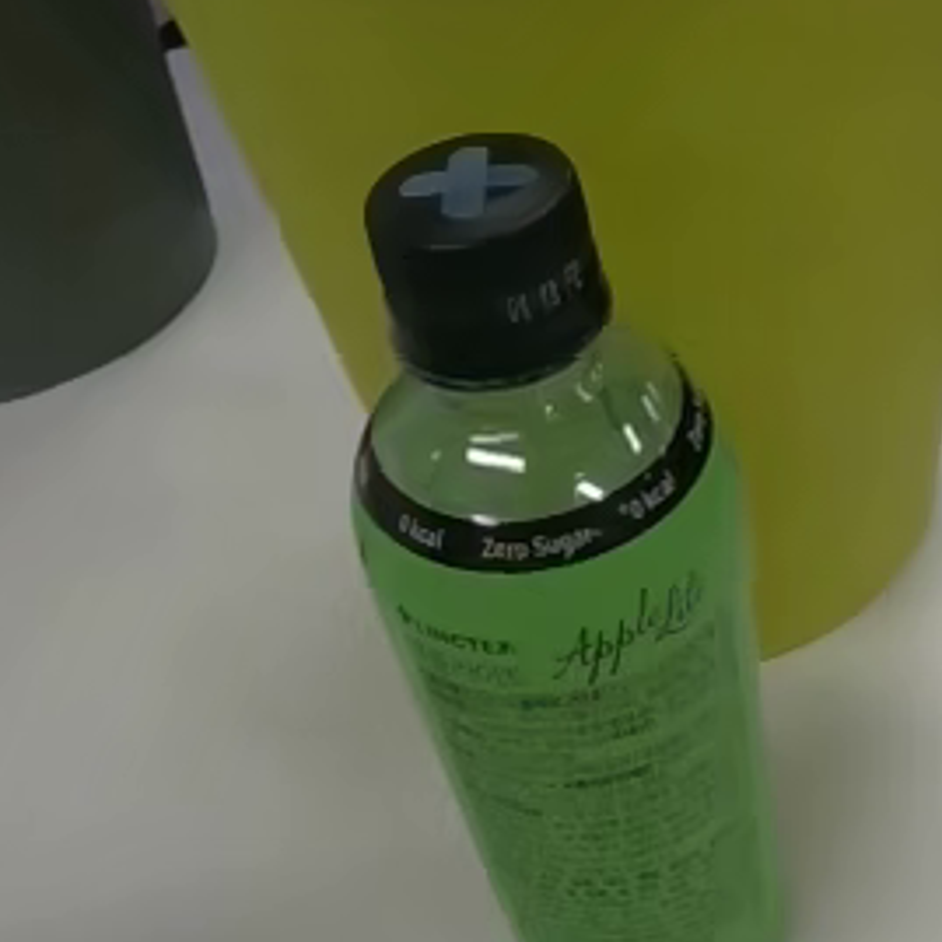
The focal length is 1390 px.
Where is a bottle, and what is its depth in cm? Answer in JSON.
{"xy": [558, 555], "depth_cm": 19.8}
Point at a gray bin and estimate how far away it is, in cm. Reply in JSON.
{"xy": [8, 148], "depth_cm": 45.0}
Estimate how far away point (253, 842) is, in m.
0.37
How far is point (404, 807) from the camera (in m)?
0.37
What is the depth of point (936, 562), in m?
0.40
